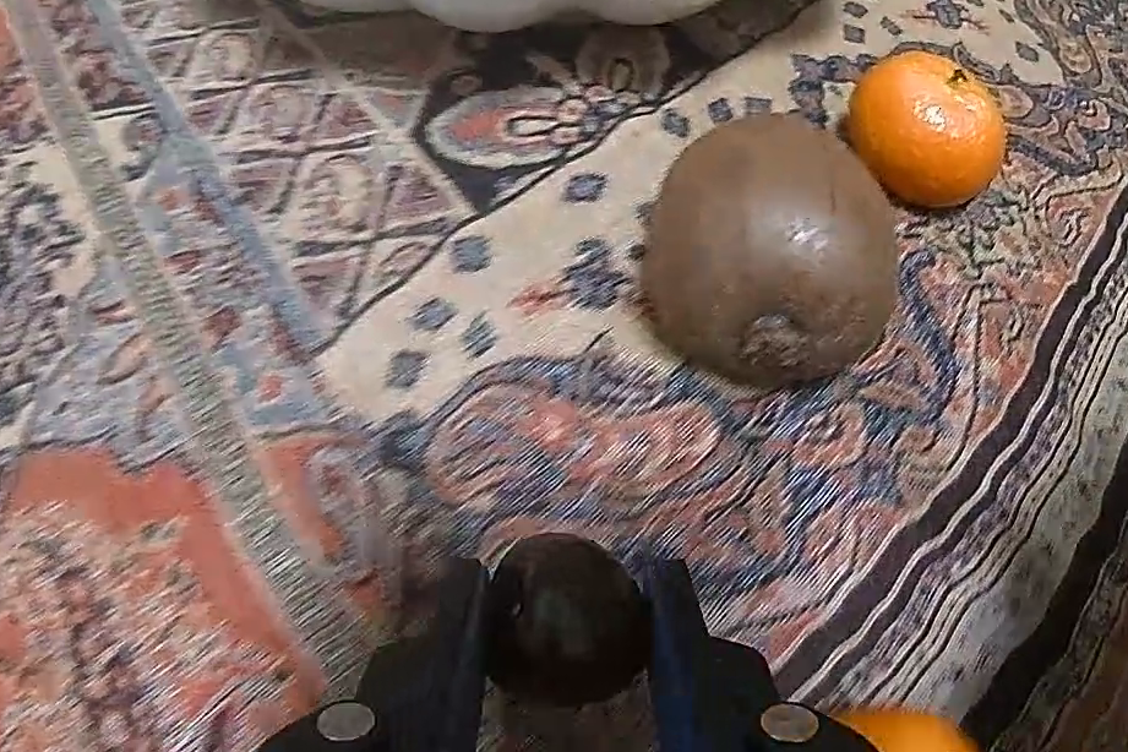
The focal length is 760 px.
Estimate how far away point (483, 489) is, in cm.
16.0
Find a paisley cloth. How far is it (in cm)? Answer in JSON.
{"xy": [162, 308], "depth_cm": 17.5}
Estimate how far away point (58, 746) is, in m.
0.13
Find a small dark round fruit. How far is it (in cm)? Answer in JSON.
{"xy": [564, 606], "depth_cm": 10.6}
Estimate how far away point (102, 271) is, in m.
0.18
